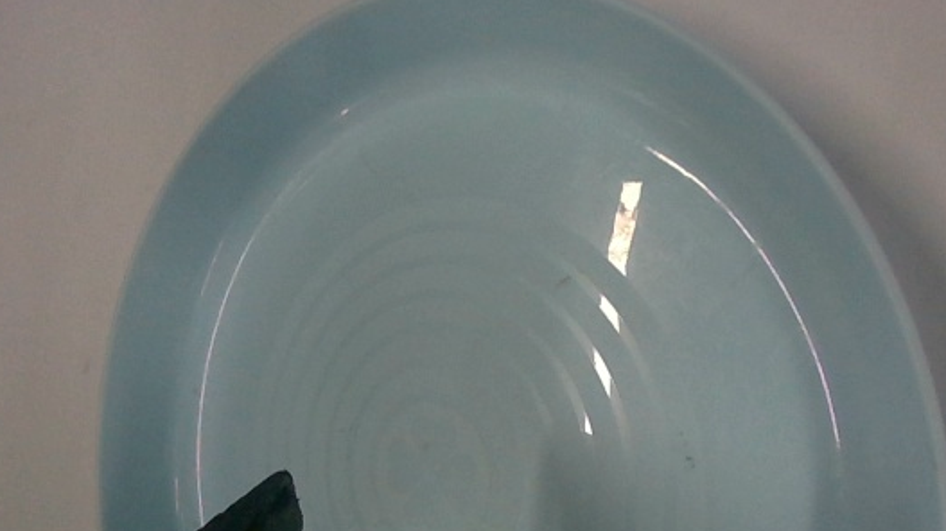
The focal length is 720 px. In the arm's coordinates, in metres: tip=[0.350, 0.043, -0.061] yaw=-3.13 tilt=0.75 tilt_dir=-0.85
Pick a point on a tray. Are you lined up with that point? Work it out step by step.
Tray: at (539, 417)
Going straight down, the gripper lands at: (636, 491)
Error right in the image ~ -0.018 m
Error up in the image ~ 0.011 m
Image right, in the arm's axes = (cos(yaw), sin(yaw)) = (cos(-3.13), sin(-3.13)) = (-1.000, -0.012)
Image up, in the arm's axes = (-sin(yaw), cos(yaw)) = (0.012, -1.000)
Move = error right * image right + error up * image up = -0.018 * (-1.000, -0.012) + 0.011 * (0.012, -1.000) = (0.018, -0.011) m
Target = tip + move = (0.350, 0.043) + (0.018, -0.011) = (0.368, 0.032) m
Distance to move = sqrt(0.018**2 + (-0.011)**2) = 0.021 m
Lined up (within 0.02 m)? 0.021 >= 0.02, so no
